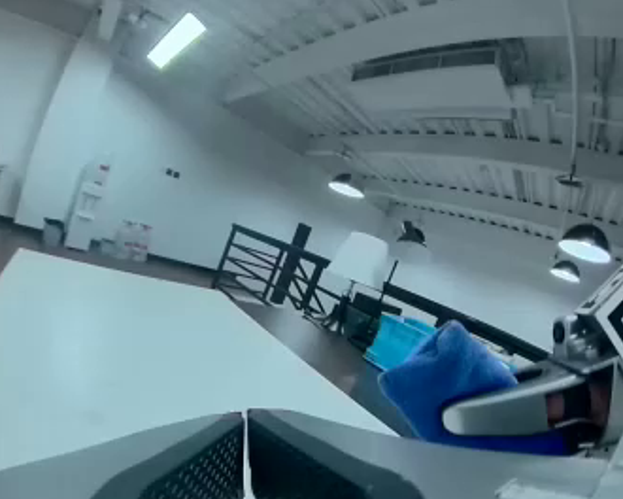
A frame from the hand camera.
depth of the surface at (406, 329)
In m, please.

It's roughly 0.795 m from the lens.

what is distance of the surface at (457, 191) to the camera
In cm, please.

Somewhere near 487.5 cm.

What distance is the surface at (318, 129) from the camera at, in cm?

Depth: 460.1 cm.

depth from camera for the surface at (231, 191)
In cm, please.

It's about 417.0 cm away.

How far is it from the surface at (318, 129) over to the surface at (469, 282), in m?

3.594 m

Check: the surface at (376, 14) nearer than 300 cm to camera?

Yes.

